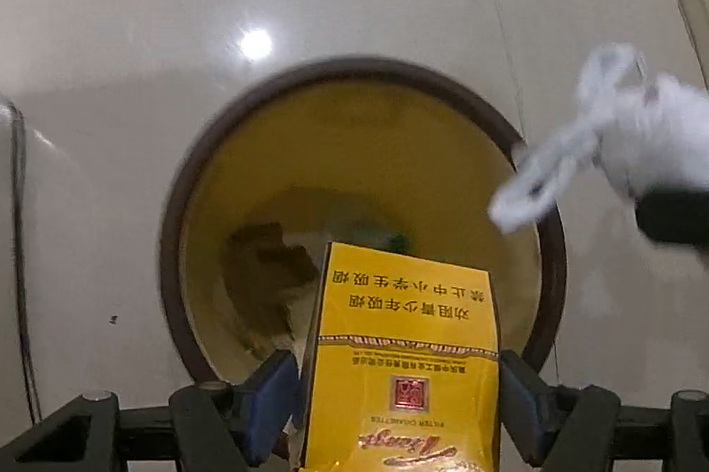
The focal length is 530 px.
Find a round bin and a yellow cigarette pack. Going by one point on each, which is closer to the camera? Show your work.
Round bin: pixel (365, 218), depth ≈ 54.9 cm
Yellow cigarette pack: pixel (402, 359), depth ≈ 14.0 cm
Depths: 14.0 < 54.9
Closer to the camera: yellow cigarette pack
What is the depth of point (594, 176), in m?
0.684
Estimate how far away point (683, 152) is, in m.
0.145
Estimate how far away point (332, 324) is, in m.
0.144
